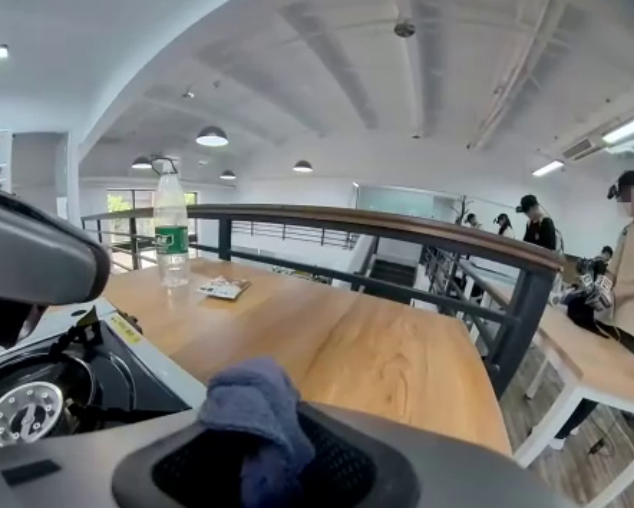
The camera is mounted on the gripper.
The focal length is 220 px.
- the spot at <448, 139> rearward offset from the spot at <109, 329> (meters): 4.42
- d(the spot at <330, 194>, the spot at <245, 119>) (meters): 2.79
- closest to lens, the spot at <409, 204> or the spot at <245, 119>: spot at <245, 119>
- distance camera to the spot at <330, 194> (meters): 5.94
